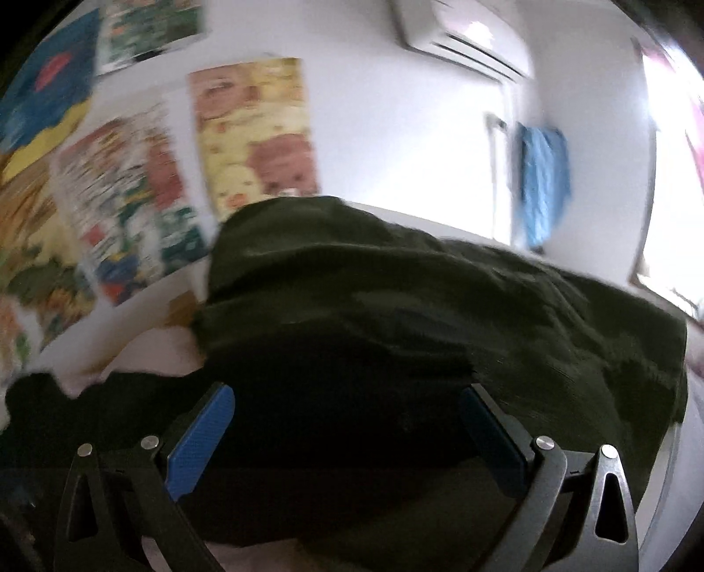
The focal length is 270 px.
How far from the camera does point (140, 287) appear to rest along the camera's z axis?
1.484 ft

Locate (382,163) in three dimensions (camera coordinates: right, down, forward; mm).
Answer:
(95, -390, 669)

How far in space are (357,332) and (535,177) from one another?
1.455 meters

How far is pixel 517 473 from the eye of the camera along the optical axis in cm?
5.7

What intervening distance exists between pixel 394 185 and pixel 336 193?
0.196 meters

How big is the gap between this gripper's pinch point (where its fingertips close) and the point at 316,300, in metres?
0.134

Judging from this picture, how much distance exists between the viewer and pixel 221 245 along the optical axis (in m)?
0.328

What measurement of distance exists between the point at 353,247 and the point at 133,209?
45.7 centimetres

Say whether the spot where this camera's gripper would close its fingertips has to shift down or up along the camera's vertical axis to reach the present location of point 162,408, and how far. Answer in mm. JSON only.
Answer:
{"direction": "down", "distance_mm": 73}

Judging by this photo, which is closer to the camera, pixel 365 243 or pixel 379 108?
pixel 365 243

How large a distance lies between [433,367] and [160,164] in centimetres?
56.5

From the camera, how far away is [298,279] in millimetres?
276

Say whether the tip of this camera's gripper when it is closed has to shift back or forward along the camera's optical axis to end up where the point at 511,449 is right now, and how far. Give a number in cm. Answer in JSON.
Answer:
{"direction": "back", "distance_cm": 6.6}

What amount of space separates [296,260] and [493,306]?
201 millimetres

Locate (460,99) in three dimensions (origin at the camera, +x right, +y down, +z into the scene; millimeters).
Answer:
(407, -741, 702)

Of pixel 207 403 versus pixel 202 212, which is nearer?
pixel 207 403

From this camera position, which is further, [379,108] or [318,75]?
[379,108]

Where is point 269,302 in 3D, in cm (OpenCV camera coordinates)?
(-7.9, -0.2, 26.2)

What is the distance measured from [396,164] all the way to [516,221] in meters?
0.952

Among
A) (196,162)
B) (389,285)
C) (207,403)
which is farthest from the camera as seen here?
(196,162)

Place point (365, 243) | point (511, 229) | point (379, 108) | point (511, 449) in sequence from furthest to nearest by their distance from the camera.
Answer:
point (511, 229) → point (379, 108) → point (365, 243) → point (511, 449)

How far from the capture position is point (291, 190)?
0.571 m

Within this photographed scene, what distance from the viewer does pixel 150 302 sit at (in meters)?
0.478

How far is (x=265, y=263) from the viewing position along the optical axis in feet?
0.961

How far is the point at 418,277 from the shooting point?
0.808 ft

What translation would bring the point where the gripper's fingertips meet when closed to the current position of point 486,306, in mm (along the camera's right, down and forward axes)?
(113, -35, 73)

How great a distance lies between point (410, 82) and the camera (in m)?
0.581
